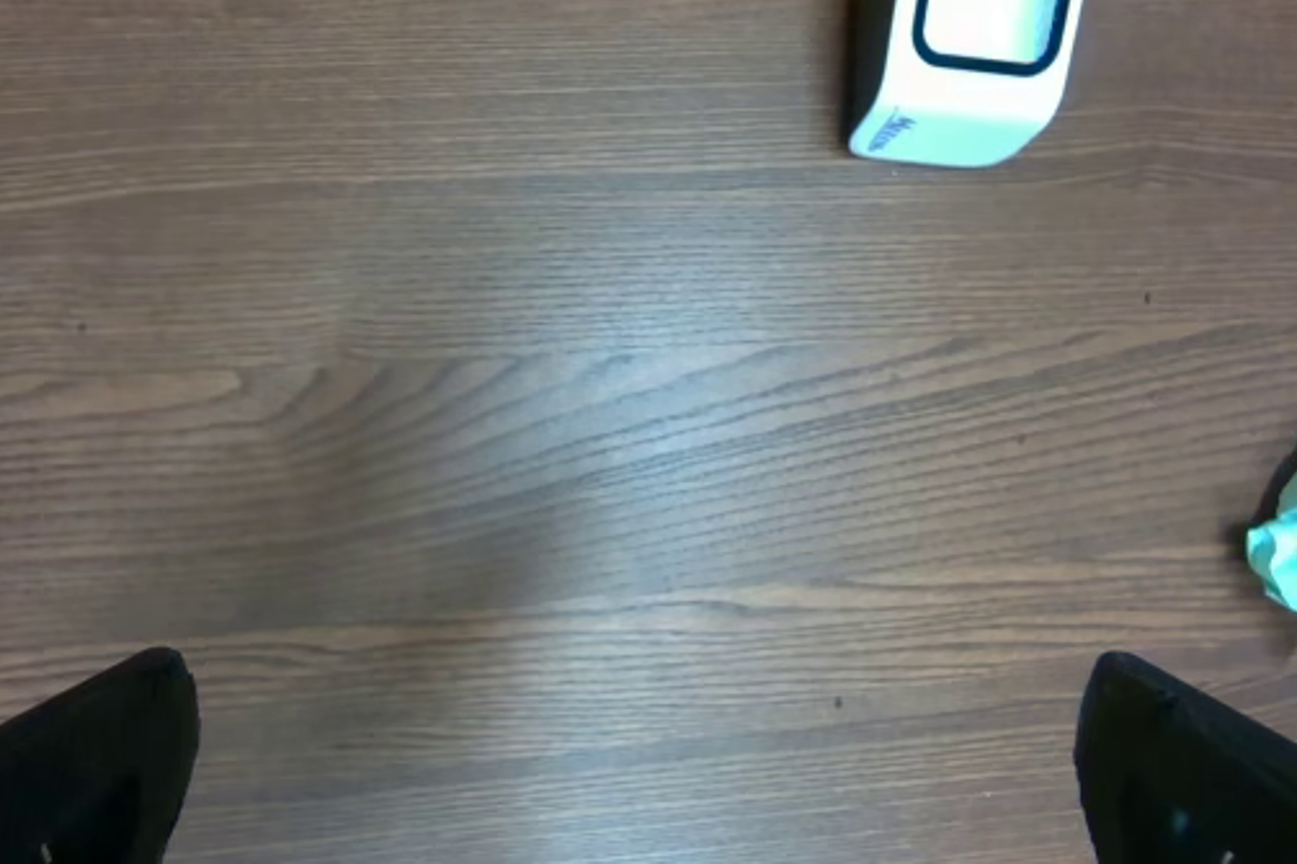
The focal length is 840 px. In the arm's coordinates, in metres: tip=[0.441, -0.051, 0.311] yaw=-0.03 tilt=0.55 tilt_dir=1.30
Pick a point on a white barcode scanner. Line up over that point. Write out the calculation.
White barcode scanner: pixel (968, 9)
Where the gripper would land: (527, 522)
Error right in the picture ≈ 0.190 m
Error up in the picture ≈ 0.235 m
Picture right, in the arm's axes = (cos(yaw), sin(yaw)) = (cos(-0.03), sin(-0.03)) = (1.000, -0.030)
Picture up, in the arm's axes = (-sin(yaw), cos(yaw)) = (0.030, 1.000)
Move = error right × picture right + error up × picture up = 0.190 × (1.000, -0.030) + 0.235 × (0.030, 1.000) = (0.197, 0.229) m
Goal = tip + move = (0.441, -0.051) + (0.197, 0.229) = (0.638, 0.178) m
Distance to move = √(0.197² + 0.229²) = 0.302 m
Already lined up (within 0.02 m)? 0.302 ≥ 0.02, so no
